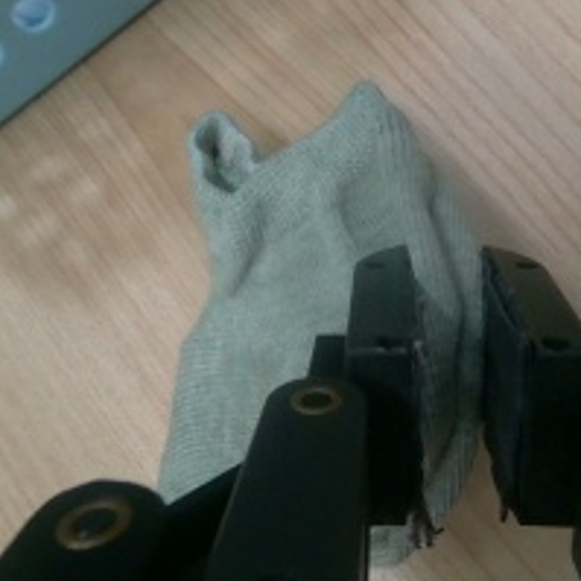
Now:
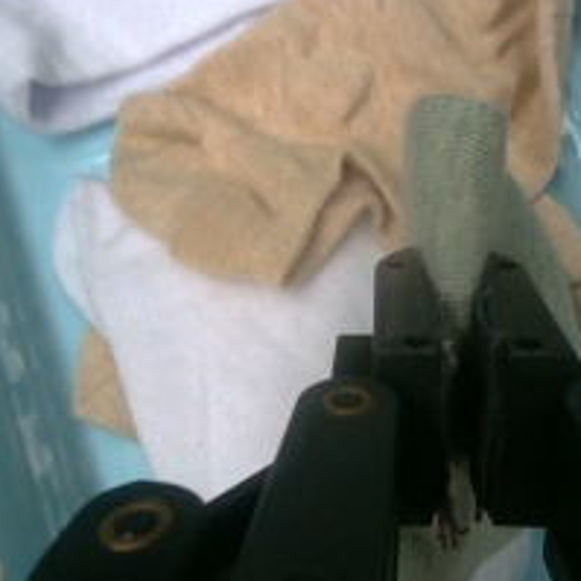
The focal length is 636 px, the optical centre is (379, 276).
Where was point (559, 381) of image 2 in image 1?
on the gripper
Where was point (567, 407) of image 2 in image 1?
on the gripper
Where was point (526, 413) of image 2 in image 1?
on the gripper
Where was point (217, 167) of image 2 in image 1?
out of view
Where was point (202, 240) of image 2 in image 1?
out of view
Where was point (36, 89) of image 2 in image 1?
out of view
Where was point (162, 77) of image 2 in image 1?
out of view
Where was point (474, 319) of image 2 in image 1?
on the gripper
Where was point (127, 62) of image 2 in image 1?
out of view
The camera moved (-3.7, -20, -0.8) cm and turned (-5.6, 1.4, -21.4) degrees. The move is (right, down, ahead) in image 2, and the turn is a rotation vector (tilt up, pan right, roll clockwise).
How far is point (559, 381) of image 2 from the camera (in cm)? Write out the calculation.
In image 1: it moves with the camera, so can't triangulate
Depth ≈ 7.8 cm
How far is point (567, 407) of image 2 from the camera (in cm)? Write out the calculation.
In image 1: it moves with the camera, so can't triangulate
Depth ≈ 7.2 cm
